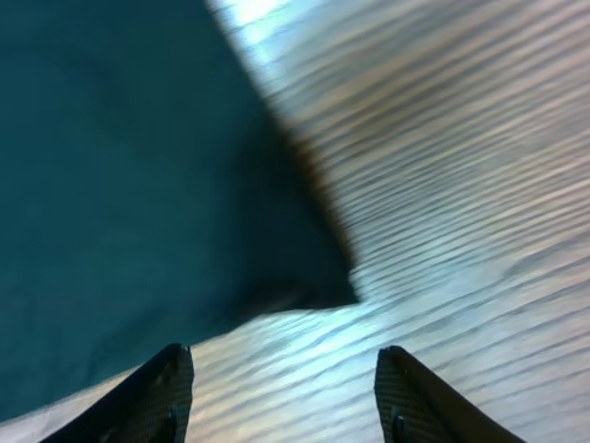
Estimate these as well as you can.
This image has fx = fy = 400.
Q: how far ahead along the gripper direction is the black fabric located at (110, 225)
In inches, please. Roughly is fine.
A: 3 in
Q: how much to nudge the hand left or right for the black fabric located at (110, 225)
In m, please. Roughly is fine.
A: Left: 0.07 m
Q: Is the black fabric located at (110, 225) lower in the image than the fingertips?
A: No
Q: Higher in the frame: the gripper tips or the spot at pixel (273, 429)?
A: The gripper tips
